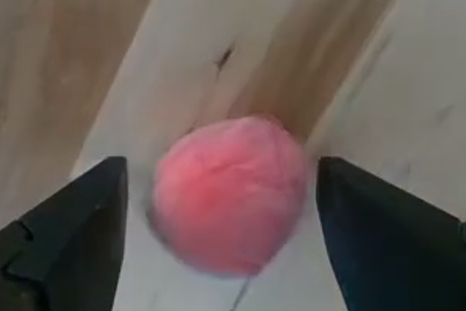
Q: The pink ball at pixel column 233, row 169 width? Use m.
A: 0.030 meters
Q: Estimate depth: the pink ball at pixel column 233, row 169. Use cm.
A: 9.8 centimeters
